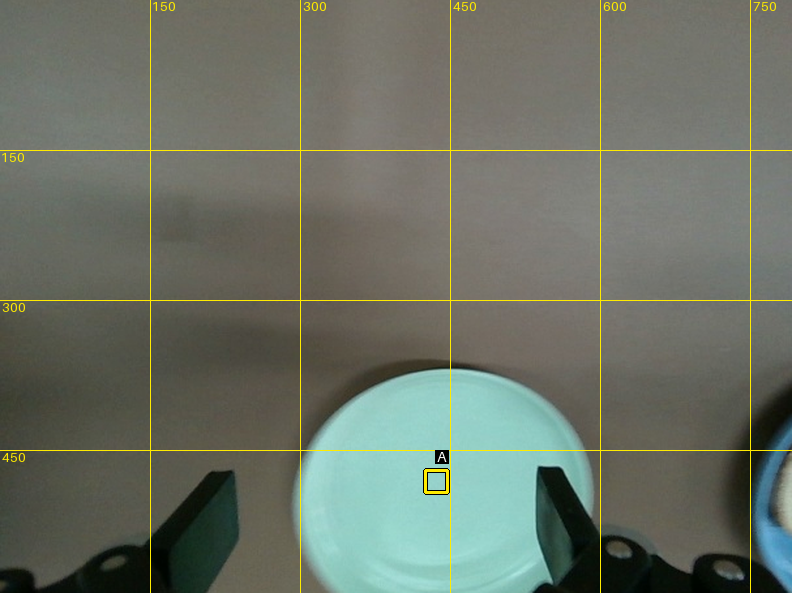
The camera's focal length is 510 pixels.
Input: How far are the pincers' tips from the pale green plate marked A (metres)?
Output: The pale green plate marked A is located 0.210 m from the end effector's fingertips.
